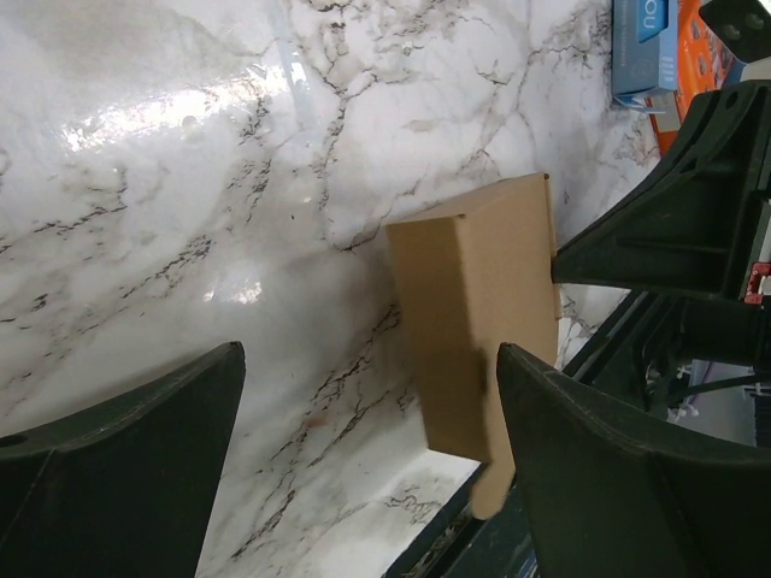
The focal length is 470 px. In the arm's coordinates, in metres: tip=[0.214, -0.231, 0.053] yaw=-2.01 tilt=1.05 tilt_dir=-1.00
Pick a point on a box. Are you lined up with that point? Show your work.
Box: pixel (643, 72)
Spot straight below the gripper: (300, 341)
Gap right in the image ~ 0.259 m
Gap up in the image ~ 0.163 m
Image right, in the arm's axes = (cos(yaw), sin(yaw)) = (cos(-2.01), sin(-2.01)) = (-0.425, -0.905)
Image up, in the arm's axes = (-sin(yaw), cos(yaw)) = (0.905, -0.425)
Move = gap right * image right + gap up * image up = 0.259 * (-0.425, -0.905) + 0.163 * (0.905, -0.425) = (0.037, -0.304) m
Goal = tip + move = (0.214, -0.231) + (0.037, -0.304) = (0.251, -0.535) m
Length of the move = sqrt(0.037**2 + (-0.304)**2) = 0.306 m
Lined up (within 0.02 m)? 0.306 >= 0.02, so no
